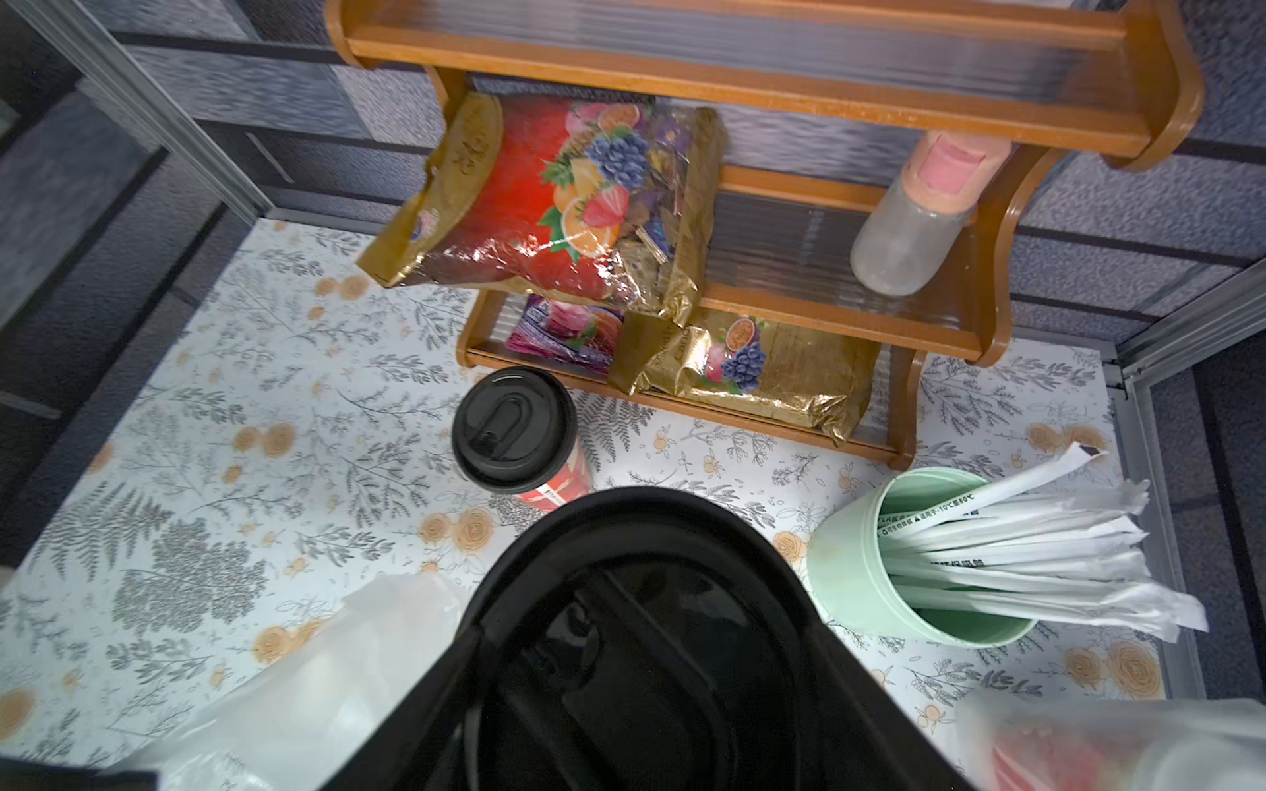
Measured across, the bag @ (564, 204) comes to 163 millimeters.
